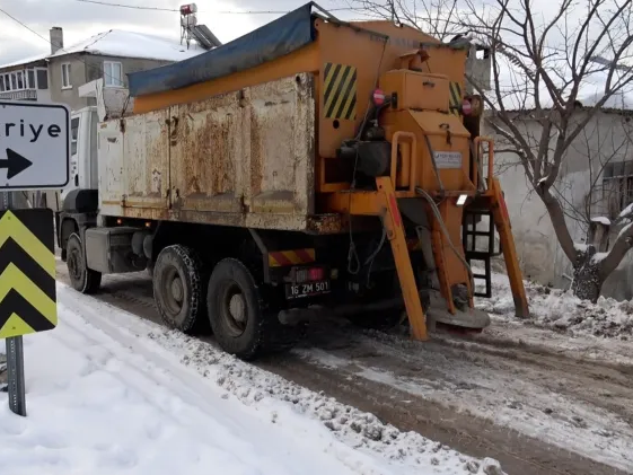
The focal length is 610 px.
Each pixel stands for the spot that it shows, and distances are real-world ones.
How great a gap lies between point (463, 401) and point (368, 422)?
882mm

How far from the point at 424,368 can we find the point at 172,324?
313cm

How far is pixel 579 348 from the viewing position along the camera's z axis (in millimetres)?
6113

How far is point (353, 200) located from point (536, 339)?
2.68 metres

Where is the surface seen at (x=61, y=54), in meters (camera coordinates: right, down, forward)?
(-16.55, -11.88, 38.39)

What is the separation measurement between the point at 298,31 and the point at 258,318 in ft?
8.72

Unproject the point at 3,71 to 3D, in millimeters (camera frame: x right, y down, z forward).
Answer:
(-23417, -12443, 44042)

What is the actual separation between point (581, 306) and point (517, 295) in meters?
1.75

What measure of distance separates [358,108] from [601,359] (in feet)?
10.5

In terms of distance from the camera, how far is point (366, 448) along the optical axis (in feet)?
13.4

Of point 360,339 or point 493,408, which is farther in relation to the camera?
point 360,339

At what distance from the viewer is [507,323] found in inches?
279

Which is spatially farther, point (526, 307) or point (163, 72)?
point (163, 72)

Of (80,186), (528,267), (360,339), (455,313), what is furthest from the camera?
(528,267)

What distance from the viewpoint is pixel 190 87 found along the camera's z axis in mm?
6996

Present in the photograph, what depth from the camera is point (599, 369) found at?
552cm

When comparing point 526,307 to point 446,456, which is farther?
point 526,307

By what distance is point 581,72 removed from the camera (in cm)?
806

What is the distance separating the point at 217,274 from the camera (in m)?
6.32

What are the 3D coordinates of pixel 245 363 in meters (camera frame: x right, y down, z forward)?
(-0.70, 1.23, 5.89)

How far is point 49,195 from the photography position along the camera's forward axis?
1066 cm

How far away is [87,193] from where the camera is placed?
928 centimetres

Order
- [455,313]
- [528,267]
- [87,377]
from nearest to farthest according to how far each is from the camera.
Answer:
[87,377], [455,313], [528,267]
